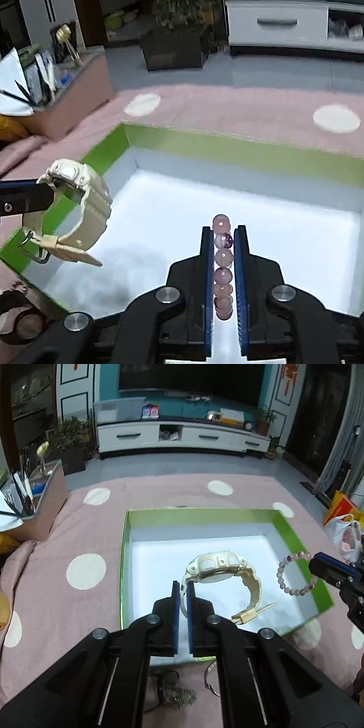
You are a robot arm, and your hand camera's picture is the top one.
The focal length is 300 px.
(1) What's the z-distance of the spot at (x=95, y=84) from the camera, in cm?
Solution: 52.0 centimeters
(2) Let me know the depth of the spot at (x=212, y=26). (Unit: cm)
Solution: 173.8 centimeters
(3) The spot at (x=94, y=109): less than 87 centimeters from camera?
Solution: yes
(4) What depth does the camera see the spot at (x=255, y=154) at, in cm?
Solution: 27.7 centimeters
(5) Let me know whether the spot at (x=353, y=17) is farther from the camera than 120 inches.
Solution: no
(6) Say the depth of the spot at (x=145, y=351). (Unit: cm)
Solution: 6.1 centimeters
